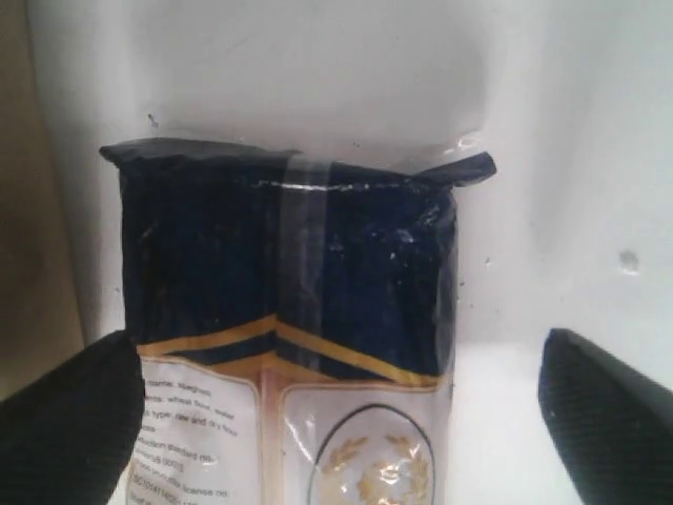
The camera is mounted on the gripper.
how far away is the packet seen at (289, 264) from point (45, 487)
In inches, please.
about 2.2 inches
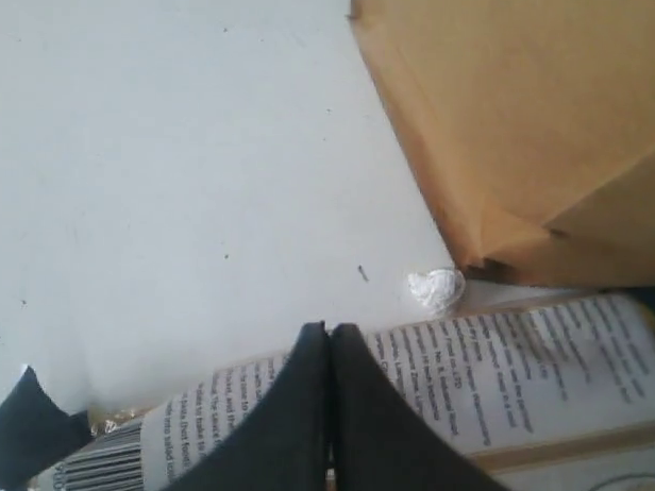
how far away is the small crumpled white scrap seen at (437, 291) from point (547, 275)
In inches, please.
about 1.5 inches
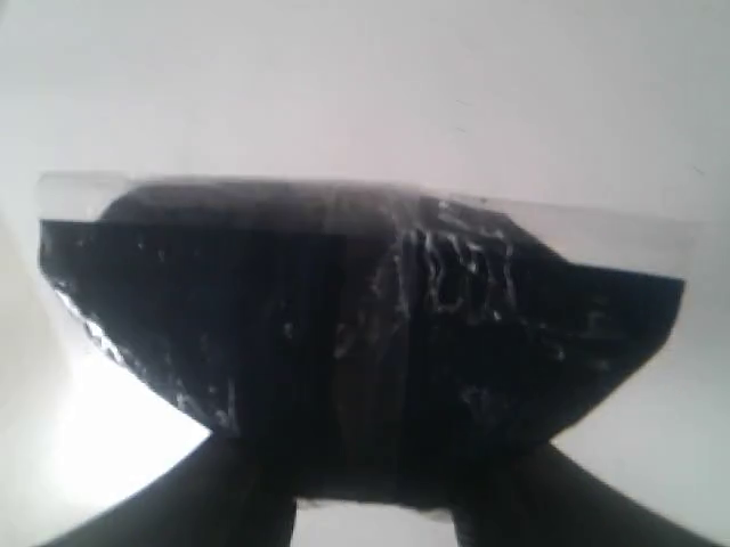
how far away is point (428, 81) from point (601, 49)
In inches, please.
about 3.9 inches
